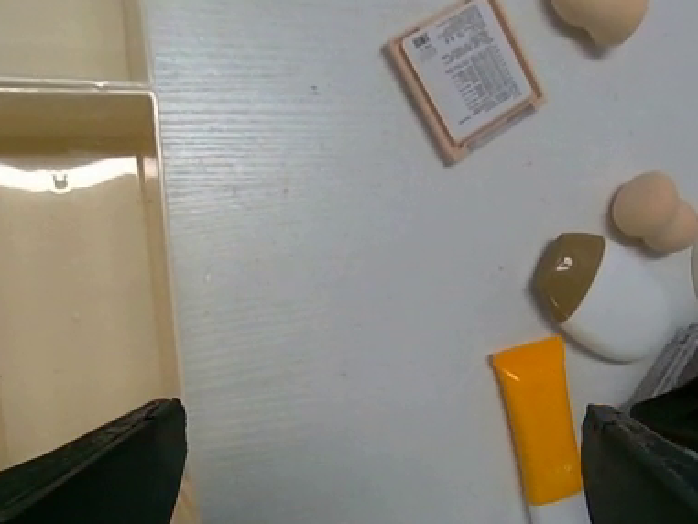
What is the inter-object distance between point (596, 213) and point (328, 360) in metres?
0.186

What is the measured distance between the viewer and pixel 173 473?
0.144 m

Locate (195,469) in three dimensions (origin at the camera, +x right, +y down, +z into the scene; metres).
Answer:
(-0.073, 0.100, 0.342)

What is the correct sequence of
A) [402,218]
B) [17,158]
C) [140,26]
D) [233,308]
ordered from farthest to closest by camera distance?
[402,218] → [233,308] → [17,158] → [140,26]

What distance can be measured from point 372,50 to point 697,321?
0.873 feet

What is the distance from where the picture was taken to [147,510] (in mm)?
129

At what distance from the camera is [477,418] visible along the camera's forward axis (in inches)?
15.45

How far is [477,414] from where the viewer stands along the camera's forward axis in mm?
393

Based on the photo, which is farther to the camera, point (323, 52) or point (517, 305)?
point (517, 305)

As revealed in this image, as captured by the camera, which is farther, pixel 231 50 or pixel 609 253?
pixel 609 253

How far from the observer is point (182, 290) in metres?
0.345

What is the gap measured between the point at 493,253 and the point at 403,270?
0.056 m

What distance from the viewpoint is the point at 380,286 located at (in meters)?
0.378

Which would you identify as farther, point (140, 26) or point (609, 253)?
point (609, 253)

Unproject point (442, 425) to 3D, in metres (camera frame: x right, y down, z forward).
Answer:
(0.051, 0.090, 0.385)

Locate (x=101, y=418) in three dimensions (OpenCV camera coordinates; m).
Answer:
(-0.111, 0.071, 0.327)

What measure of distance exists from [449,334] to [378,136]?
0.112 metres

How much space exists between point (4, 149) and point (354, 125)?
16.0 centimetres

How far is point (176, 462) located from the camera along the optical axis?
0.483ft

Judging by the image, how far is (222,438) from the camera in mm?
347

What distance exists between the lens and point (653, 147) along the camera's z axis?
1.448 feet

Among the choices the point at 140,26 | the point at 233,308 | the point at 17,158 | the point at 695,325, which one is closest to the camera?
the point at 140,26

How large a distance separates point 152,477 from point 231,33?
0.271 m
